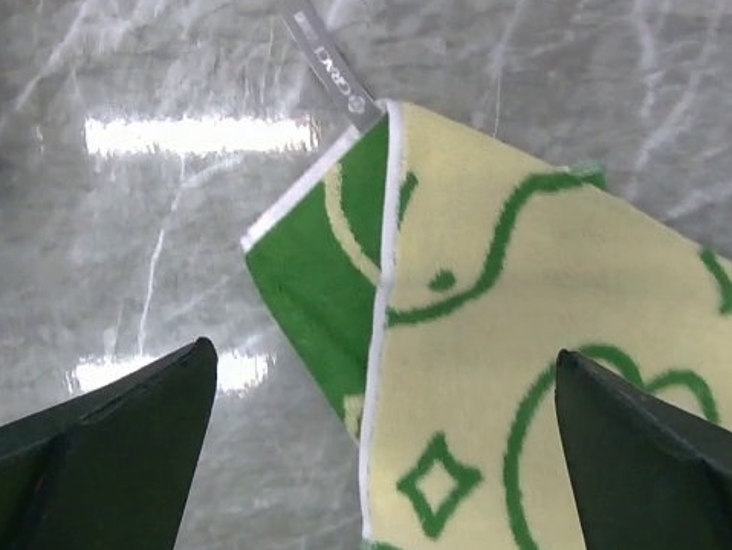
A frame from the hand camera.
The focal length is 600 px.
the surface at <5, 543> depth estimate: 0.075 metres
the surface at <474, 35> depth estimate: 0.252 metres
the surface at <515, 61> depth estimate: 0.253 metres
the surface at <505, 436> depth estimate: 0.266 metres
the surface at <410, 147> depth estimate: 0.257 metres
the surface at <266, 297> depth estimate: 0.256 metres
